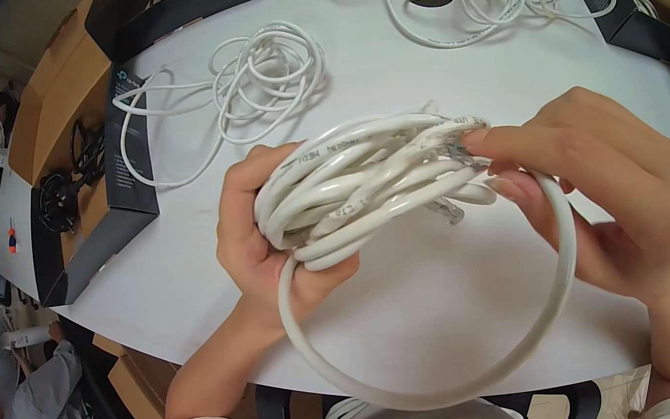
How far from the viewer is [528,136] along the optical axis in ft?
0.25

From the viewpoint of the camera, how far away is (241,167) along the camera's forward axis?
12.3cm

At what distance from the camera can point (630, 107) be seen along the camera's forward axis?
0.20m

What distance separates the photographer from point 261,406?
1.298 ft

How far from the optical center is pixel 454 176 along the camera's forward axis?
10.2 centimetres

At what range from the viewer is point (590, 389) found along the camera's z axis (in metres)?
0.28

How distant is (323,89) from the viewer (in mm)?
281
